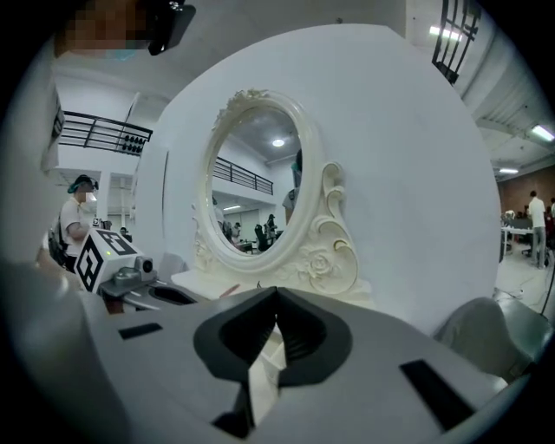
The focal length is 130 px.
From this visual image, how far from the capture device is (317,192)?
0.29 meters

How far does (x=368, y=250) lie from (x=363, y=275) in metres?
0.06

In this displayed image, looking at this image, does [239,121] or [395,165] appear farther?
[239,121]

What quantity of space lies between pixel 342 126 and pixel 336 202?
0.22m

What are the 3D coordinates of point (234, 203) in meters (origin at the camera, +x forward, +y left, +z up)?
(0.490, 0.173, 0.077)

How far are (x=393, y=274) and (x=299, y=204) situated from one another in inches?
11.18

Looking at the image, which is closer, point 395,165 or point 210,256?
point 395,165

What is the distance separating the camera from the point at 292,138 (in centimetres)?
36.2

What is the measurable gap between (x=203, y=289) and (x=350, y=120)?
674 millimetres

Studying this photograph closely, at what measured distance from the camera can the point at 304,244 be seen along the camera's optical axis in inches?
12.29

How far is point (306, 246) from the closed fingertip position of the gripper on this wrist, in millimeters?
216

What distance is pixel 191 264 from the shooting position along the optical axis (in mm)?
678

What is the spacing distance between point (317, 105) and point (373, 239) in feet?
1.36

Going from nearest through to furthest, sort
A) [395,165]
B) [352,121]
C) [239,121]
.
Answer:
[395,165]
[352,121]
[239,121]

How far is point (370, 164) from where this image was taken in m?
0.26

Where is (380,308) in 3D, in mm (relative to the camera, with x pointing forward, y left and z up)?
(237, -245, -207)

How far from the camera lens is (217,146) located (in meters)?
0.51

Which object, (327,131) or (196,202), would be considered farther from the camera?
(196,202)

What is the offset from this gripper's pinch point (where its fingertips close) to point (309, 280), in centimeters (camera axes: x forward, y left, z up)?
(19.6, -8.1, -8.8)

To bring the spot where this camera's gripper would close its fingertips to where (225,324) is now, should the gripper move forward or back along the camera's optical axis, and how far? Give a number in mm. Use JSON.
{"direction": "back", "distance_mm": 56}

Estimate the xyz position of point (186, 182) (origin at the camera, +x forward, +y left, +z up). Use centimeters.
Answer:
(70.8, 58.3, 25.6)

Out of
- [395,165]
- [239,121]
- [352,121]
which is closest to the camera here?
[395,165]

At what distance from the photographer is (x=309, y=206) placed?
0.29 meters

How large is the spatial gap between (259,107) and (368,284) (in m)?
0.67

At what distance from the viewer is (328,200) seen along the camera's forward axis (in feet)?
0.92

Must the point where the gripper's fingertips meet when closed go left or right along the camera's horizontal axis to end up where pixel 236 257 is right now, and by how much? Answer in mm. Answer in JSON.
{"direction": "left", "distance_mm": 136}

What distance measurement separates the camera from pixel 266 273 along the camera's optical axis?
365 millimetres
